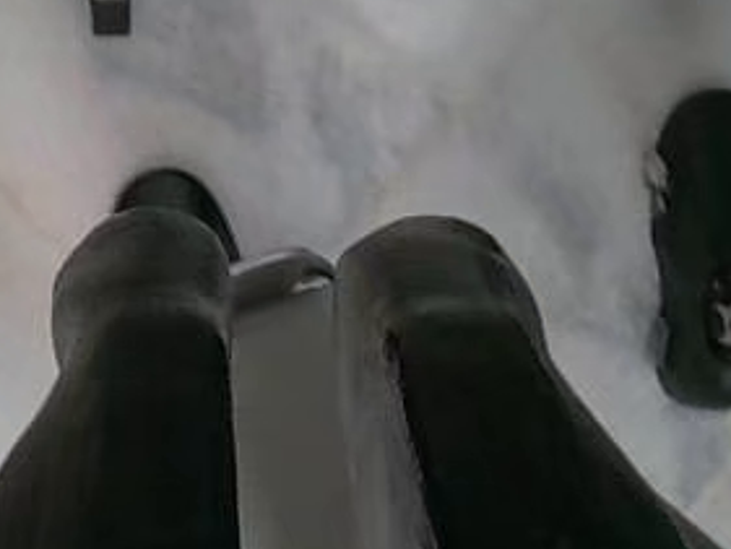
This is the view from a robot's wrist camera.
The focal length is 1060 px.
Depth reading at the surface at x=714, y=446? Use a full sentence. Measured from the camera, the surface at x=714, y=446 is 693 mm away.
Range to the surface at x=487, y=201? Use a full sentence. In this image, the depth of the surface at x=487, y=201 is roughly 640 mm.
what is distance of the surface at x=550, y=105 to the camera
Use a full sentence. The surface at x=550, y=105 is at a depth of 640 mm.
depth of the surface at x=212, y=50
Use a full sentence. The distance from the camera to the surface at x=212, y=50 is 593 mm.
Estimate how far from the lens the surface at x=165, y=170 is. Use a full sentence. Looking through the camera, the surface at x=165, y=170 is about 595 mm away.
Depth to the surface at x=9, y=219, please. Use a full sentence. The distance between the camera and the surface at x=9, y=219 comes out to 584 mm.
